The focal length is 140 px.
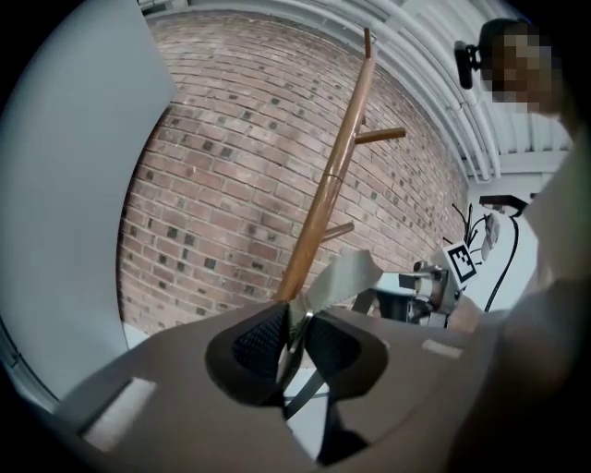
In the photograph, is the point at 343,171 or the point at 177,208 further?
the point at 177,208

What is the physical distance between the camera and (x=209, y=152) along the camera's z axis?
1.371 feet

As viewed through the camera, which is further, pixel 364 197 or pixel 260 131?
pixel 364 197

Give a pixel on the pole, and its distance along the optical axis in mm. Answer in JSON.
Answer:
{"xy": [327, 184], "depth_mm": 185}

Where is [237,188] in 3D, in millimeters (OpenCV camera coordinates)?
(-200, -165, 464)

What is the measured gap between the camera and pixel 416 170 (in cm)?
66.7

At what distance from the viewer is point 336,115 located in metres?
0.505

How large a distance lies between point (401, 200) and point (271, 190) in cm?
69.9

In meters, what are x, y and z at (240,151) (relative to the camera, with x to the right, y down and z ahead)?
(-0.195, -0.308, 0.445)

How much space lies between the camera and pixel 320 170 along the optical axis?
525 millimetres

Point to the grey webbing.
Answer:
(343, 278)

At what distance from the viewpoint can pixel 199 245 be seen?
17.95 inches

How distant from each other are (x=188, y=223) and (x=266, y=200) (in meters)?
0.300

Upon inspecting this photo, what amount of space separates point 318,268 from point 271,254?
21.1 centimetres

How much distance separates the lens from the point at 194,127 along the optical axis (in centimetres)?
38.3

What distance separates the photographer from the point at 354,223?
23.35 inches

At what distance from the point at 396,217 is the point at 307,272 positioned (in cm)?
73.1

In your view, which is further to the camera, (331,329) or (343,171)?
(343,171)

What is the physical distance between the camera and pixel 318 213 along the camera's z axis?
0.615 feet
